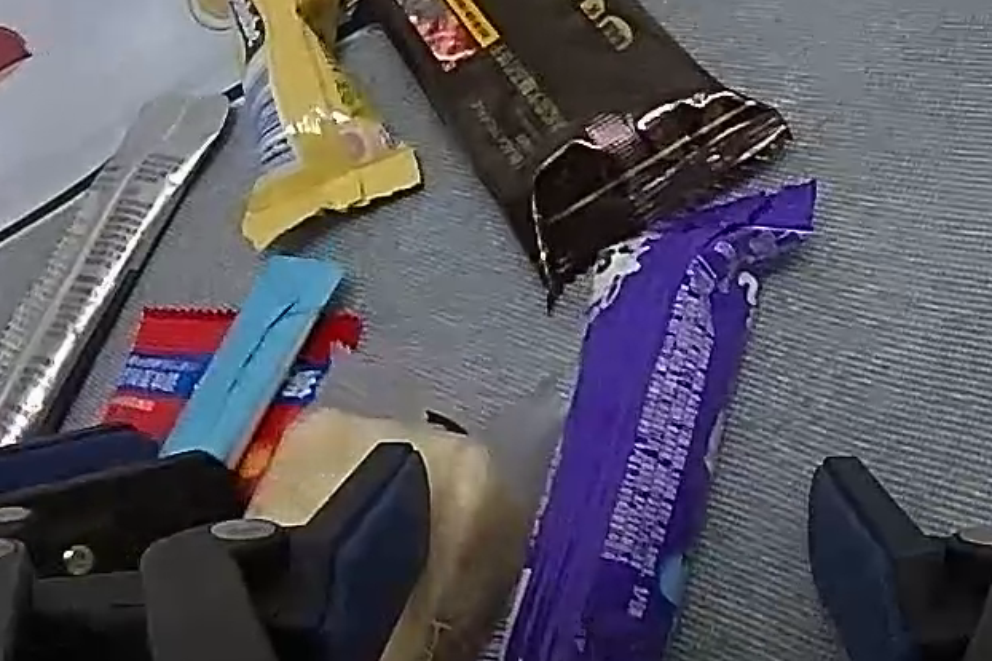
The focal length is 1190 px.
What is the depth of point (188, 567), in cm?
9.1
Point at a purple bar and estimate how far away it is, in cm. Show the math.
Location: (635, 487)
Edge pixels: (554, 452), (705, 502)
Size in the image = sqrt((705 - 554)**2 + (502 - 452)**2) = 159 px
Physical size ~ 2.2 cm
Depth = focal length * physical size / size in the image = 1190 * 2.2 / 159 = 16.5 cm
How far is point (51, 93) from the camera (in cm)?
32.1
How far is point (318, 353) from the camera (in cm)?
22.5
